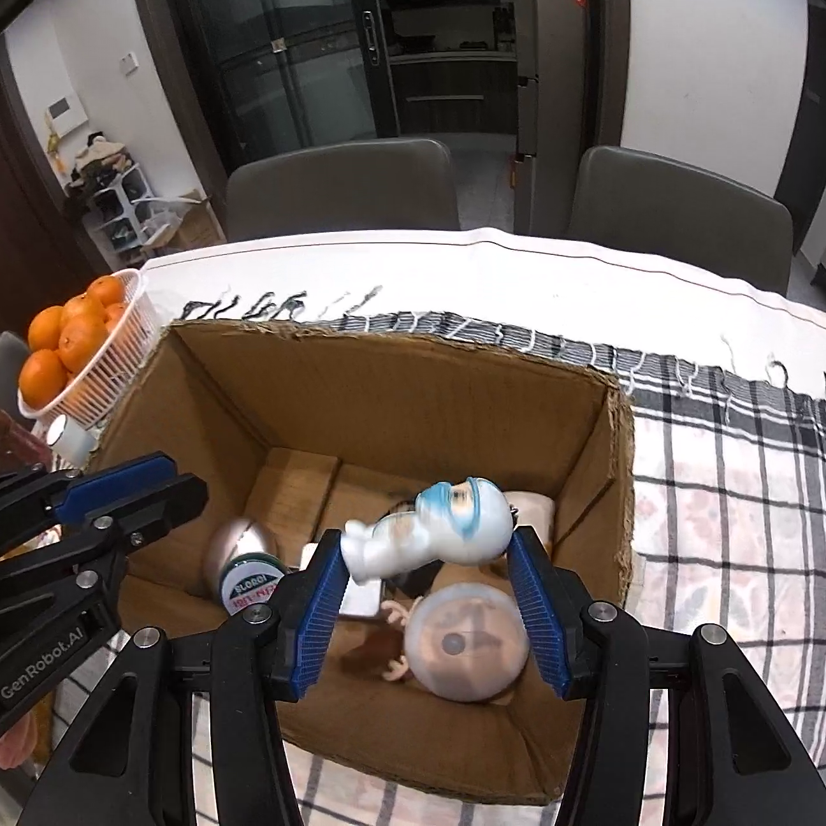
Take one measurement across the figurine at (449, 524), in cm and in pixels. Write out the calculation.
True size ≈ 5.0 cm
Opposite edges: (341, 541), (513, 515)
Size in pixels = √((513 − 341)² + (541 − 515)²) = 174 px
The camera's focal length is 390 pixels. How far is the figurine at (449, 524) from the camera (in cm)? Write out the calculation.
Depth = focal length × true size ÷ size in pixels = 390 × 5.0 ÷ 174 = 11.2 cm
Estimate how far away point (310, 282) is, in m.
0.43
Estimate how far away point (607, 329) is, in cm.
34.4
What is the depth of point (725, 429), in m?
0.28
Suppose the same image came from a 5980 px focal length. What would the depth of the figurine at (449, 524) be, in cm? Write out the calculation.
Depth = focal length × true size ÷ size in pixels = 5980 × 5.0 ÷ 174 = 171.8 cm
